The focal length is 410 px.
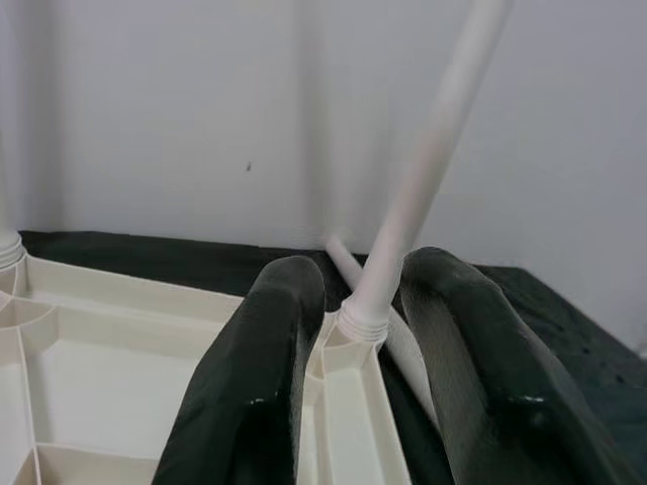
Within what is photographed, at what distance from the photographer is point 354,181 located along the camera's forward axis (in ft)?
1.77

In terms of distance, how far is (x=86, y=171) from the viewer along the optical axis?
414mm

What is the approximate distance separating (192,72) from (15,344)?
0.29m

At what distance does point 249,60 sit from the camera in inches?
16.63

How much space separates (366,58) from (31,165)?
0.36 m

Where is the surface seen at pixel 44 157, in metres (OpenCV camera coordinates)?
(-0.275, -0.082, 0.394)

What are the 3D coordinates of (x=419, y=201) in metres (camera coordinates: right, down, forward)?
(0.075, -0.033, 0.338)

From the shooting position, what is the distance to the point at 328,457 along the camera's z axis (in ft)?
0.93

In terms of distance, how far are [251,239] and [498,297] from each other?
1.552 feet

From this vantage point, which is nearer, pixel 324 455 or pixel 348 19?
pixel 324 455

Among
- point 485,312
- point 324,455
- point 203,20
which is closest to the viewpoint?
point 485,312

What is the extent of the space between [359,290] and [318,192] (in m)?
0.19

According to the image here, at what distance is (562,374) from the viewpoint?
60 mm

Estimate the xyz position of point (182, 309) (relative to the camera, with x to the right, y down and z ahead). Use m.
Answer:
(-0.129, 0.060, 0.363)

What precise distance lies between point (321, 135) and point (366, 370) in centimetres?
27.4

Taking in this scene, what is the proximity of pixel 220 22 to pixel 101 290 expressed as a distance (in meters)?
0.28

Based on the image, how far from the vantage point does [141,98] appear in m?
0.40

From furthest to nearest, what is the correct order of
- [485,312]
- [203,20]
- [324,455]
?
[203,20] → [324,455] → [485,312]

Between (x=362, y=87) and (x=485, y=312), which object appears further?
(x=362, y=87)

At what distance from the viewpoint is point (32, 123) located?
378 mm

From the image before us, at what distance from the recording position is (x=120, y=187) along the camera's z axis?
1.427ft

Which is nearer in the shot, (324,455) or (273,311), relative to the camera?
(273,311)

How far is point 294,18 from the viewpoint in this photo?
41.8cm
